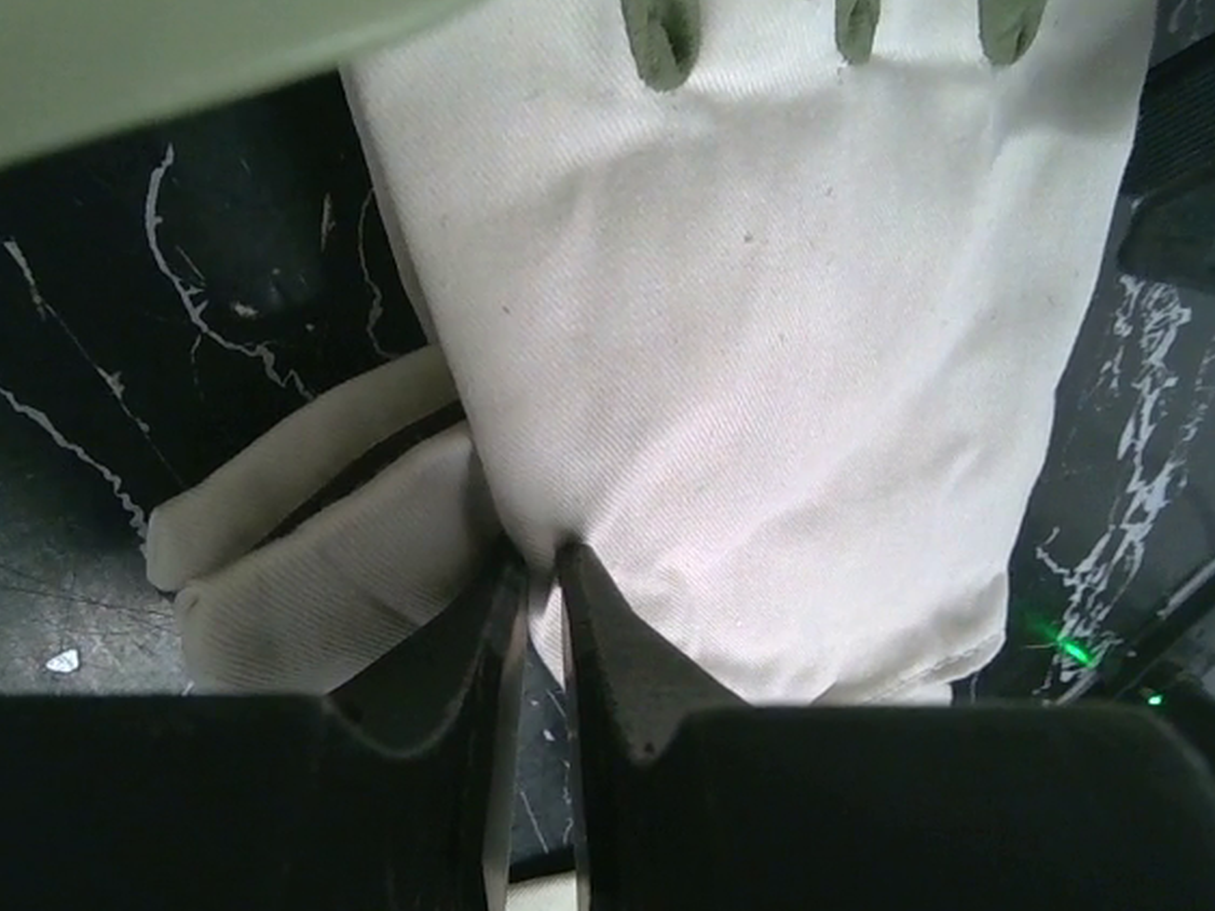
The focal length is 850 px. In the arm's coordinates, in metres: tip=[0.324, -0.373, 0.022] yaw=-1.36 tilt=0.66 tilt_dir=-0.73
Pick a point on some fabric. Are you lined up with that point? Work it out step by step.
Fabric: at (777, 361)
Going straight down, the gripper lands at: (510, 531)
Error right in the image ≈ 0.036 m
Error up in the image ≈ 0.035 m
Image right, in the arm's axes = (cos(yaw), sin(yaw)) = (cos(-1.36), sin(-1.36)) = (0.209, -0.978)
Image up, in the arm's axes = (-sin(yaw), cos(yaw)) = (0.978, 0.209)
Move = error right × image right + error up × image up = 0.036 × (0.209, -0.978) + 0.035 × (0.978, 0.209) = (0.042, -0.028) m
Goal = tip + move = (0.324, -0.373) + (0.042, -0.028) = (0.366, -0.401) m
Distance to move = √(0.042² + (-0.028)²) = 0.050 m
Lined up (within 0.02 m)? 0.050 ≥ 0.02, so no
